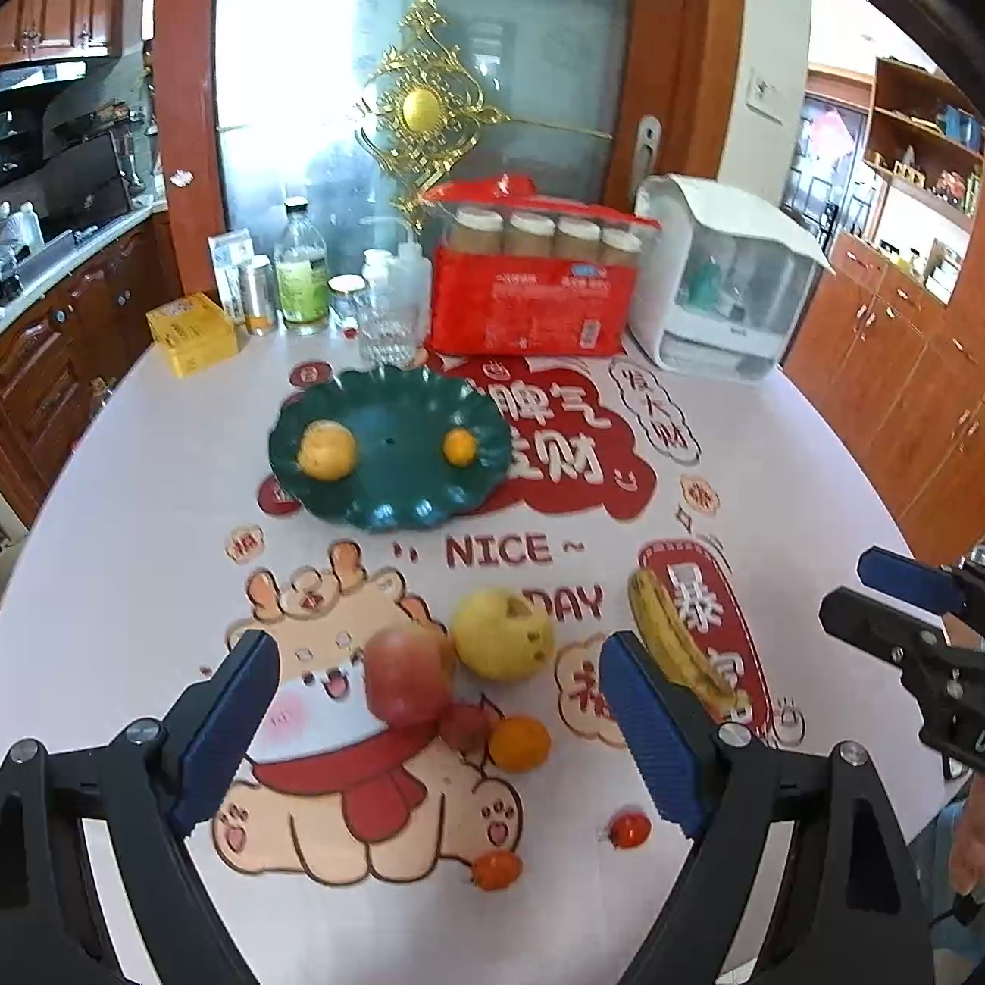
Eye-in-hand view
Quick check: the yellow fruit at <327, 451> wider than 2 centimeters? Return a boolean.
True
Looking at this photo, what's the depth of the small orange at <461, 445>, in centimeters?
Roughly 43.5 centimeters.
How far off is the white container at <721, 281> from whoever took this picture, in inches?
Roughly 20.1 inches.
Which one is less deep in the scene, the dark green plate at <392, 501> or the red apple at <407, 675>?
The red apple.
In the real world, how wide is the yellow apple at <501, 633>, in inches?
Roughly 2.7 inches.
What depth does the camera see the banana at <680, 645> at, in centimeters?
Roughly 30.4 centimeters.
